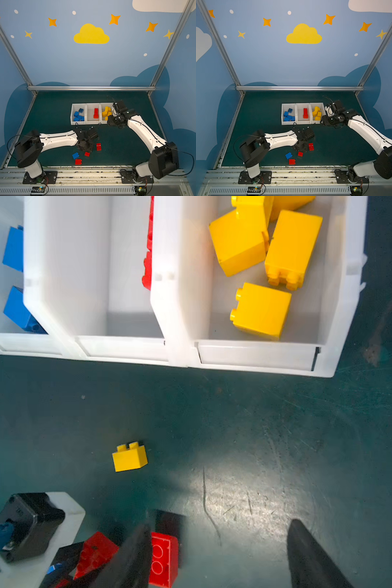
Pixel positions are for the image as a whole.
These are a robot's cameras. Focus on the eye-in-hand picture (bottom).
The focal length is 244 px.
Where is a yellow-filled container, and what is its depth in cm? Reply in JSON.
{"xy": [256, 355], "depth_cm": 19.0}
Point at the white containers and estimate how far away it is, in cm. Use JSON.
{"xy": [124, 348], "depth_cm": 22.3}
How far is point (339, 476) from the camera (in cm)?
21.5
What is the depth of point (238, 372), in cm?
23.6
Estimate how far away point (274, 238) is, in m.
0.187
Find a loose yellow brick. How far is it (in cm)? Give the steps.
Position in the image: (129, 457)
Edge pixels: (113, 460), (146, 453)
Size in pixels = √((146 − 113)² + (460 − 453)²) = 34 px
Actual size ≈ 3.6 cm
Depth = focal length × actual size / size in pixels = 244 × 3.6 / 34 = 25.8 cm
